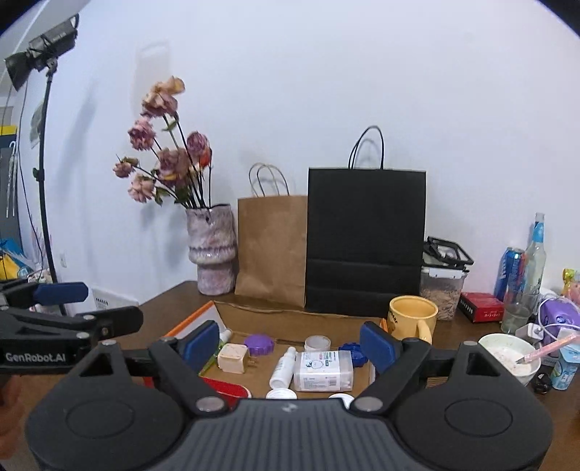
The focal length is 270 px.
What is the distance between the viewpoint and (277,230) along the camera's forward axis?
0.66 m

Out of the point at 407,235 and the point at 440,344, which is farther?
the point at 407,235

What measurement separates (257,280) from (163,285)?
466 mm

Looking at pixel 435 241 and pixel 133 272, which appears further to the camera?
pixel 133 272

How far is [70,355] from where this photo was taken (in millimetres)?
89

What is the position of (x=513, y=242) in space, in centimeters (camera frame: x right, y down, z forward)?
(57.8, -5.0, 52.3)

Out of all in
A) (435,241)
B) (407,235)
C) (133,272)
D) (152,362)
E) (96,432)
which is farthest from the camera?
(133,272)

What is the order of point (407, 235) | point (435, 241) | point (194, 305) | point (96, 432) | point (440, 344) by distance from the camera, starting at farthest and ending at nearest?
point (194, 305)
point (435, 241)
point (407, 235)
point (440, 344)
point (96, 432)

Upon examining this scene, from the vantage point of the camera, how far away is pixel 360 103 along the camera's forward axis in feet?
1.87

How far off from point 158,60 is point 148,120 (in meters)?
0.48

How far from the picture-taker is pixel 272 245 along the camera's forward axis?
673 mm

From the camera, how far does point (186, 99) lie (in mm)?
711

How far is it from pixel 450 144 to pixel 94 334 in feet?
2.35

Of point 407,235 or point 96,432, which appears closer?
point 96,432

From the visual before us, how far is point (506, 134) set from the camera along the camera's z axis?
1.495ft

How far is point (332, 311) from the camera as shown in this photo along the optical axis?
612 millimetres

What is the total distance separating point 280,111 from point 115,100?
788mm

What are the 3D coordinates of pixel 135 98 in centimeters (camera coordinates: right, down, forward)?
(-60.4, -63.4, 77.4)

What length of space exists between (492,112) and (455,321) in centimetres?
53.2

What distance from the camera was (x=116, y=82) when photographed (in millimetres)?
786

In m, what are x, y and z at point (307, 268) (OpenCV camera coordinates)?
(0.037, 0.016, 0.614)

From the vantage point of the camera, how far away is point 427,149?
0.55 meters

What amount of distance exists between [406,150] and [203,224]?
0.54 meters
